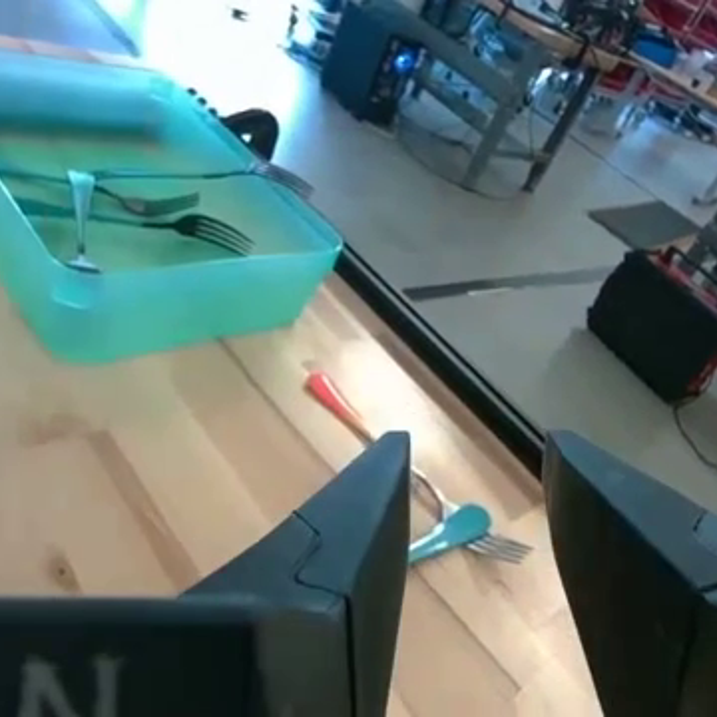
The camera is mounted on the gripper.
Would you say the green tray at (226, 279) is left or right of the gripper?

Left.

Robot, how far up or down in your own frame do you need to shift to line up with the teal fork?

168 millimeters down.

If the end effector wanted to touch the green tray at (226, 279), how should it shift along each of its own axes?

129 millimeters left; 36 millimeters down; 267 millimeters forward.

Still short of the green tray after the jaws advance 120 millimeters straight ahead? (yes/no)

Yes.

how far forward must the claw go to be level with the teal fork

209 millimeters.

